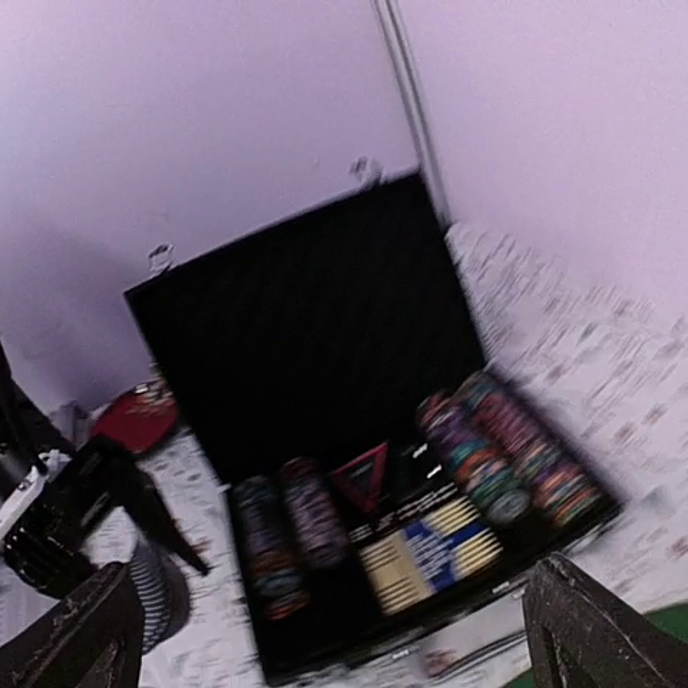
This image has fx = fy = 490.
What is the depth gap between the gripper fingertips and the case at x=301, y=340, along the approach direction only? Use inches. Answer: 13.4 inches in the pointing direction.
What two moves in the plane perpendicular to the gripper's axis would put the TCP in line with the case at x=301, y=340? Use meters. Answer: You'd move 0.024 meters to the left and 0.101 meters down.
